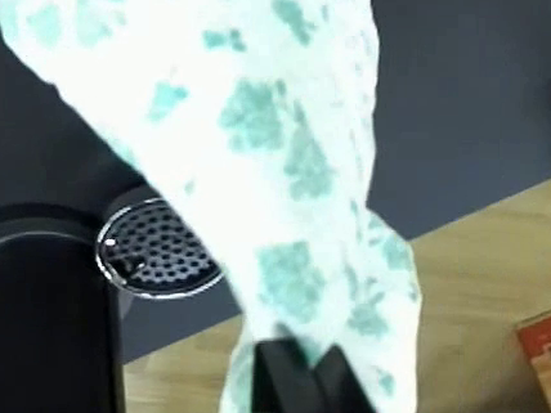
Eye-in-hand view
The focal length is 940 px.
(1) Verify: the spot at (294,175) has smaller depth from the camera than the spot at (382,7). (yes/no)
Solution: yes
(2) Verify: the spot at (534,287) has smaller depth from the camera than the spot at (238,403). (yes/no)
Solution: no
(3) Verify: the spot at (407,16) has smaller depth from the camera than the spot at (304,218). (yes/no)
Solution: no
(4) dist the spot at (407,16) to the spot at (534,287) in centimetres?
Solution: The distance of the spot at (407,16) from the spot at (534,287) is about 147.2 centimeters.
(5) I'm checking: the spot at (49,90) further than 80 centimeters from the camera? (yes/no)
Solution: no
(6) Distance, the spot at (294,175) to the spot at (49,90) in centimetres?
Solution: Measured in 3D, the distance from the spot at (294,175) to the spot at (49,90) is 40.8 centimeters.
